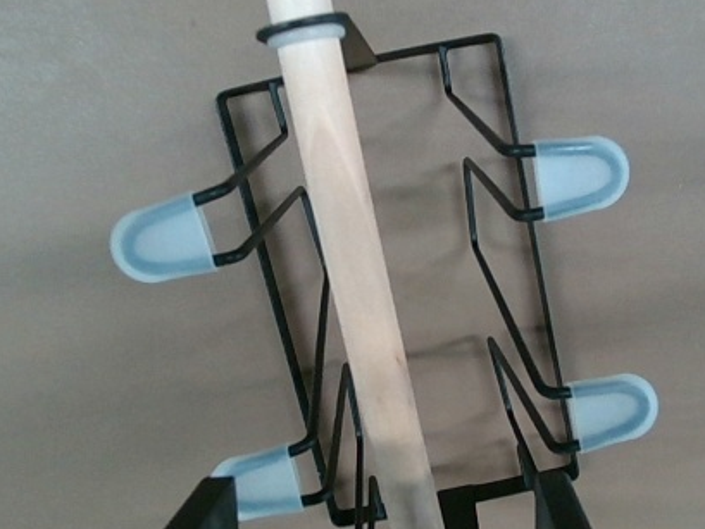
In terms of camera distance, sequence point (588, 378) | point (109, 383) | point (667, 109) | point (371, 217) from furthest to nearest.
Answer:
point (109, 383) > point (588, 378) > point (667, 109) > point (371, 217)

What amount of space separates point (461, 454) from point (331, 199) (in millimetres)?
242

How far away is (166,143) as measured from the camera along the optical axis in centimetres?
32.2

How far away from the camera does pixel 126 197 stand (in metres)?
0.330

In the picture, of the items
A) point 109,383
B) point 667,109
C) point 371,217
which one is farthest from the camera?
point 109,383

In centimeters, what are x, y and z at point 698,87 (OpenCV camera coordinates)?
(16.2, -8.3, 29.4)

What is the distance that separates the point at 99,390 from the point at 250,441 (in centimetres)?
8.1

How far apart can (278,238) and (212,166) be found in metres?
0.046

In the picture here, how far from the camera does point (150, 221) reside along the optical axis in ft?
0.559

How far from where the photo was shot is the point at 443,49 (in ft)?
0.978

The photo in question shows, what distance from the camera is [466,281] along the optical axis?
326 millimetres

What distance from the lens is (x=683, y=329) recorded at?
32.3 centimetres

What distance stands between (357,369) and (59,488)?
28.2cm

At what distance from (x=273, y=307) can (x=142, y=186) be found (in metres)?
0.084

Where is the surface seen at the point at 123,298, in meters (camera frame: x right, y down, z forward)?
(-0.111, 0.017, 0.343)

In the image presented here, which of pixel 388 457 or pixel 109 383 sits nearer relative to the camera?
pixel 388 457

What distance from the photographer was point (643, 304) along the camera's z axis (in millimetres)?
321

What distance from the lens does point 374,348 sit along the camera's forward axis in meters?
0.152

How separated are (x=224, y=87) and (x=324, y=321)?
12.1 cm

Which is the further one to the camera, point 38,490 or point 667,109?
point 38,490

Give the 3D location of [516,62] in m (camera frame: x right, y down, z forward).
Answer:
(0.075, -0.093, 0.299)

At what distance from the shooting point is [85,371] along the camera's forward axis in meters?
0.354

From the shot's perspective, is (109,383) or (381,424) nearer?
(381,424)
